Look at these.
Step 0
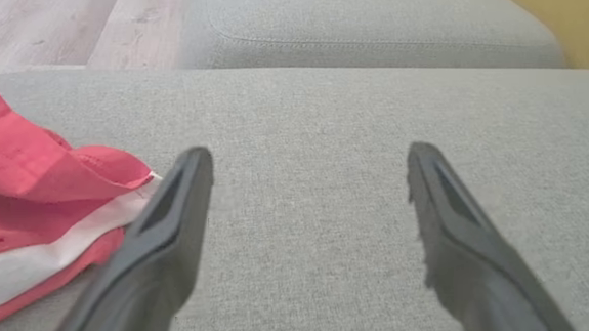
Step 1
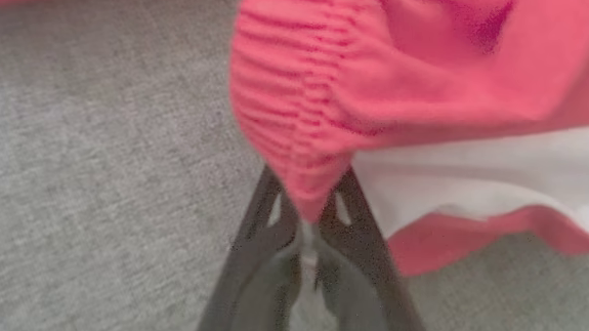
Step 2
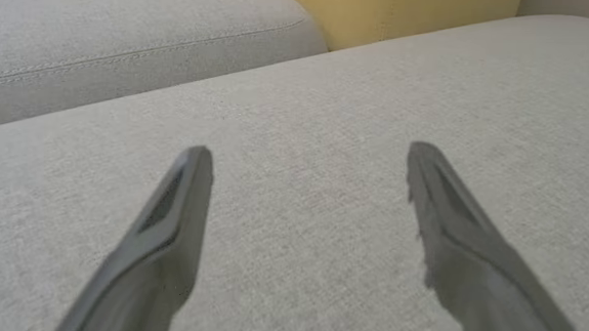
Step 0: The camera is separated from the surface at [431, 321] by 24.7cm.
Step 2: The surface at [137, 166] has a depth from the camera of 26.2cm.
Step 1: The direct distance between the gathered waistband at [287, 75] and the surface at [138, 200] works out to 5.8cm.
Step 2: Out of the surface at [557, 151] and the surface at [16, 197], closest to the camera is the surface at [16, 197].
